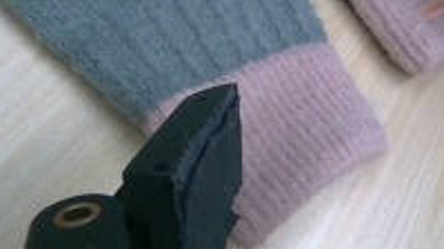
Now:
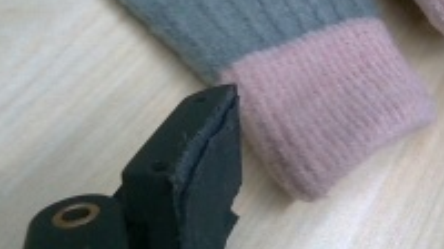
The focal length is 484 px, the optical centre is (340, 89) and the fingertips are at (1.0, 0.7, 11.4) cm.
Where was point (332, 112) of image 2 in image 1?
[271, 151]
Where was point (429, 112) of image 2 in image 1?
[379, 143]
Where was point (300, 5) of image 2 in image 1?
[240, 33]
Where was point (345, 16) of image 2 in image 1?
[289, 43]
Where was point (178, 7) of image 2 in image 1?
[102, 43]
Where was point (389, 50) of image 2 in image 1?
[337, 77]
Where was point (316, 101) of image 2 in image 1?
[254, 139]
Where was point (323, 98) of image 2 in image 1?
[262, 136]
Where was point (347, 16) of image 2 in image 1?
[292, 43]
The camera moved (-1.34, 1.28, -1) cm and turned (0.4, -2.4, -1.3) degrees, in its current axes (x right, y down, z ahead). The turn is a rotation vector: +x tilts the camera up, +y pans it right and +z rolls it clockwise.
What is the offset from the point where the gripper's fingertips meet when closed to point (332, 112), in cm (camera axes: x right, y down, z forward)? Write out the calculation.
Same point in image 1: (271, 151)
Lens distortion: small
With the camera's turn undone = (271, 151) rotated by (-0.4, 2.4, 1.3) degrees = (290, 153)
Parallax in x = 290 - 332 = -42 px
Pixels from centre = 290 - 340 = -50 px
Depth = (focal length * move right - pixels from centre * move ahead) / parallax = (484 * (-1.34) - (-50) * (-1)) / (-42) = (-648.56 - 50) / (-42) = -698.56 / (-42) = 16.6 cm
Right of the camera = (x - centre x) * depth / focal length = (332 - 340) * 16.6 / 484 = -0.3 cm
Down from the camera = (y - centre y) * depth / focal length = (112 - 89) * 16.6 / 484 = 0.8 cm
From the fingertips = (right, down, depth) - fingertips = (-0.3, 0.8, 16.6) - (1.0, 0.7, 11.4) = (-1.3, 0.1, 5.2) cm
Would closing now pinch that exact spot? no
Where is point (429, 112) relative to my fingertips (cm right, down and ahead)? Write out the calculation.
Same point in image 1: (379, 143)
Lens distortion: small
With the camera's turn undone = (379, 143) rotated by (-0.4, 2.4, 1.3) degrees = (398, 148)
Parallax in y = 148 - 112 = 36 px
Pixels from centre = 148 - 89 = 59 px
Depth = (focal length * move down - pixels from centre * move ahead) / parallax = (484 * 1.28 - 59 * (-1)) / 36 = (619.52 - (-59)) / 36 = 678.52 / 36 = 18.8 cm
Right of the camera = (x - centre x) * depth / focal length = (429 - 340) * 18.8 / 484 = 3.5 cm
Down from the camera = (y - centre y) * depth / focal length = (112 - 89) * 18.8 / 484 = 0.9 cm
From the fingertips = (right, down, depth) - fingertips = (3.5, 0.9, 18.8) - (1.0, 0.7, 11.4) = (2.5, 0.2, 7.4) cm
Would closing now pinch that exact spot? no
